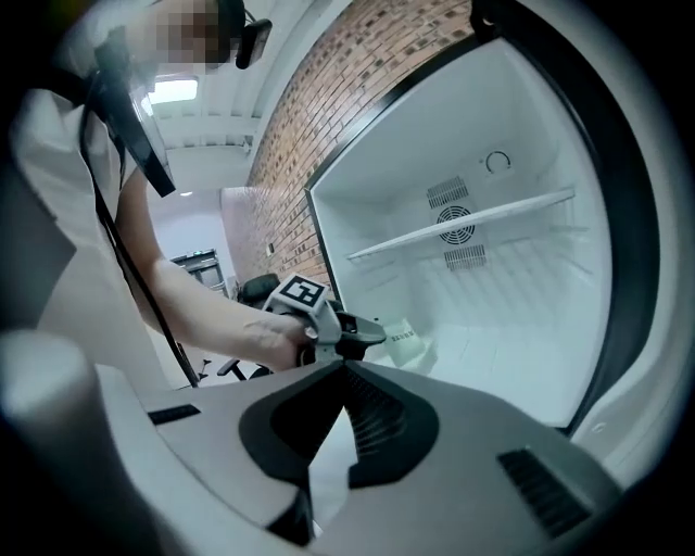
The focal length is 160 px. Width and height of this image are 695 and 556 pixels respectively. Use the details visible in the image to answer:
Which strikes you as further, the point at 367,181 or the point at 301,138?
the point at 301,138

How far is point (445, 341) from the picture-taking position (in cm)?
35.9

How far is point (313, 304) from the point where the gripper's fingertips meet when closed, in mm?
102

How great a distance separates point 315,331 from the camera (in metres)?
0.19

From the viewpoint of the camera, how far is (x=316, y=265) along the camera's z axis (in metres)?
1.12

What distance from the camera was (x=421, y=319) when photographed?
1.461ft

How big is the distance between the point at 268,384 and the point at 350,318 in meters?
0.17

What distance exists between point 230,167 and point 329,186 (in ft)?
7.50

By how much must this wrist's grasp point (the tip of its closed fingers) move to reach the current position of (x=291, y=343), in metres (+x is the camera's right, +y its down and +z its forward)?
(-0.053, 0.026, 0.078)

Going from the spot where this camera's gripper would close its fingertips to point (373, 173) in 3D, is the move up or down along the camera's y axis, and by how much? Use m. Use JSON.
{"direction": "up", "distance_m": 0.249}

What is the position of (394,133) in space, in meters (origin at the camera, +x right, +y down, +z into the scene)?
(0.075, -0.204, 0.181)

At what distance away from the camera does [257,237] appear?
2022mm

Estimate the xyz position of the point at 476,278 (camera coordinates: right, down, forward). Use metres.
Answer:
(0.306, 0.001, 0.313)

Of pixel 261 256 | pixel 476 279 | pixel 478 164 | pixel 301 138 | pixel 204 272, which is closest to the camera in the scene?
pixel 478 164

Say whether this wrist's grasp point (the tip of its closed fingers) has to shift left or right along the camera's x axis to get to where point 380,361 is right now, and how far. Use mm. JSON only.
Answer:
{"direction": "right", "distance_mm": 97}

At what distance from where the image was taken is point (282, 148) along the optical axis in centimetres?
110.1

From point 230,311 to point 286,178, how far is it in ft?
4.35

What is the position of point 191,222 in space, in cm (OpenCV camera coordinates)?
(-343.6, -128.6, 288.5)

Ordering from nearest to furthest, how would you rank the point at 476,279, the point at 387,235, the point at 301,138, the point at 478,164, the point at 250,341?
the point at 250,341 < the point at 478,164 < the point at 476,279 < the point at 387,235 < the point at 301,138

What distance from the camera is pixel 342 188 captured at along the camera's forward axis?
31.4 centimetres

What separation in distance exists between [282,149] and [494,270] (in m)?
1.56

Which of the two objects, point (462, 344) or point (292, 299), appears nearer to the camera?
point (292, 299)

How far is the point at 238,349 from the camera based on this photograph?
165 mm

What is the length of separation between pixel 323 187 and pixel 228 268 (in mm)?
4183

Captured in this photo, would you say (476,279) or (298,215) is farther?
(298,215)

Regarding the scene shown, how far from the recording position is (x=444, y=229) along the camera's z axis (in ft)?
0.67

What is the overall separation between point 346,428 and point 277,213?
1.57 m
